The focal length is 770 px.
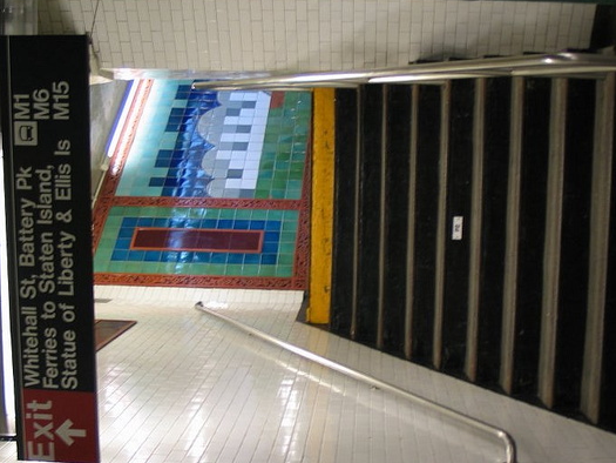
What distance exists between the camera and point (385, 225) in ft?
19.6

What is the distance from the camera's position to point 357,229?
6221 mm

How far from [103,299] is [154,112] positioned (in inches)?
124

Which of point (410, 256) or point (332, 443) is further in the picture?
point (410, 256)

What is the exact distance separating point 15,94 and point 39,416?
1.45 meters

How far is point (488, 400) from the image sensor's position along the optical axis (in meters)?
4.88

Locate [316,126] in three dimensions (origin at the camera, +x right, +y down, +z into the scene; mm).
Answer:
(69, -870, 6408)

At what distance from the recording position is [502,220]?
16.9 ft

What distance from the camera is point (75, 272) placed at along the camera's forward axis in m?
3.42

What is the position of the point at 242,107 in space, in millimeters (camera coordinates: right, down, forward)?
(-834, -1576, 9884)

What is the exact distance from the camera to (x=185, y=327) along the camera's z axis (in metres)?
6.69

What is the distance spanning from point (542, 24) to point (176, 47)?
2485 millimetres

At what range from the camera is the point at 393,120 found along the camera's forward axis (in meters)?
5.91

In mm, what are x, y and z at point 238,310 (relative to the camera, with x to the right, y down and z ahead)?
(-651, 747, 7300)

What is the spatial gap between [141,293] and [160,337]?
1556 millimetres

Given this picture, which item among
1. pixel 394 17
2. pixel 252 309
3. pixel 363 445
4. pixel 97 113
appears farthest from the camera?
pixel 97 113

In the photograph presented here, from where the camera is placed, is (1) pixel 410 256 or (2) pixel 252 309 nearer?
(1) pixel 410 256

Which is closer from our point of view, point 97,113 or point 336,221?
point 336,221

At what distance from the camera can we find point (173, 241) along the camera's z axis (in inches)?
326

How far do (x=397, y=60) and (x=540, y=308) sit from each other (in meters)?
1.98

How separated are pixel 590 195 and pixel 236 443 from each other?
8.31 feet

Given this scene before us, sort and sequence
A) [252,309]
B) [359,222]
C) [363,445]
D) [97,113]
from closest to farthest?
[363,445] < [359,222] < [252,309] < [97,113]

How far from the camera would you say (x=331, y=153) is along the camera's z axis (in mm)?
6429
